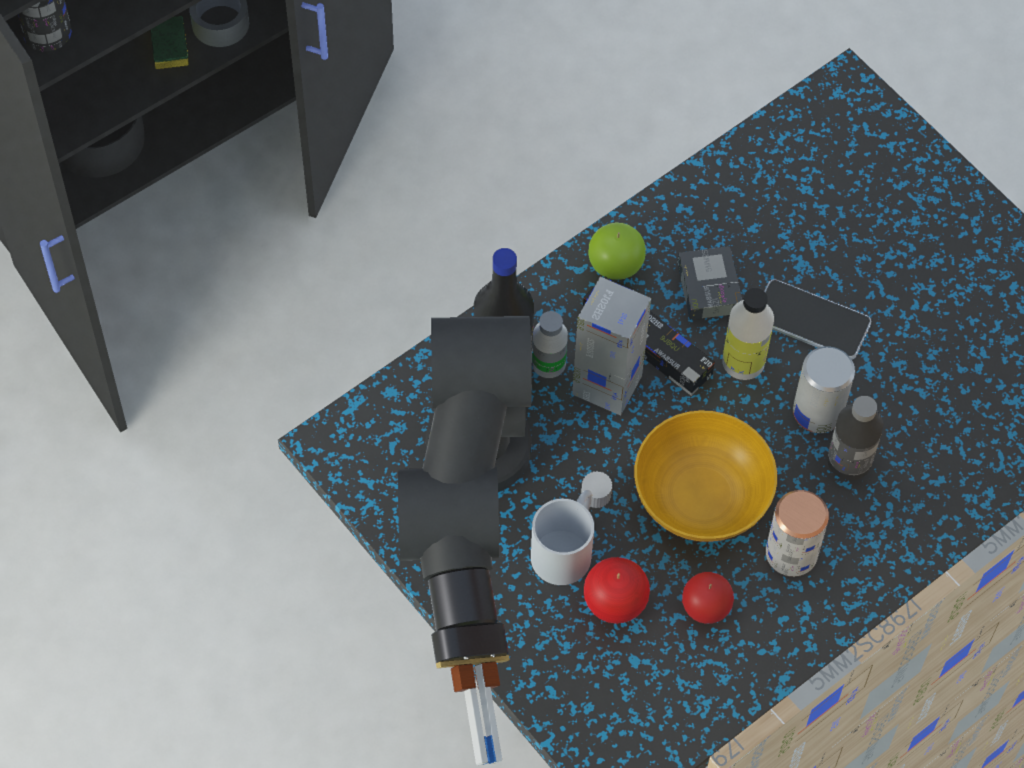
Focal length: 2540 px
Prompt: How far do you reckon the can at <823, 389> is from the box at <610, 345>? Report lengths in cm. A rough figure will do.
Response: 28

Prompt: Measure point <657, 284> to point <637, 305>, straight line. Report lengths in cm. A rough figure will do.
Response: 26

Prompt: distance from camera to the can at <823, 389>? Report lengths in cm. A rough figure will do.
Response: 321

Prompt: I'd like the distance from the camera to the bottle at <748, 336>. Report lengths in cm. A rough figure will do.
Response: 325

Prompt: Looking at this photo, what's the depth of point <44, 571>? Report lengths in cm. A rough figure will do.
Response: 413

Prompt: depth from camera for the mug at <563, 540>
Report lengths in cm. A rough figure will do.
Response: 323

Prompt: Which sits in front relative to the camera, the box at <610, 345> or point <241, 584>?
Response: box at <610, 345>

